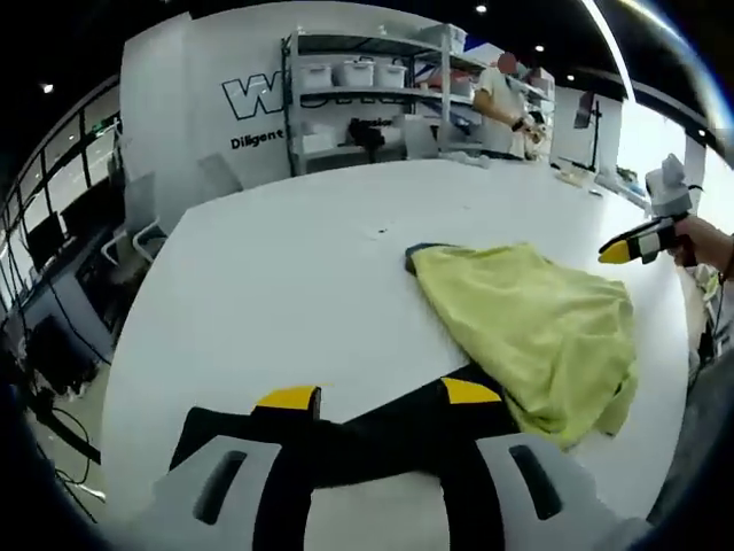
[INFO] depth at the white table at <275, 265>: 13.5 inches
[INFO] the yellow garment at <528, 327> camera range: 7.6 inches
[INFO] the black sleeve at <379, 442> depth estimate: 5.5 inches
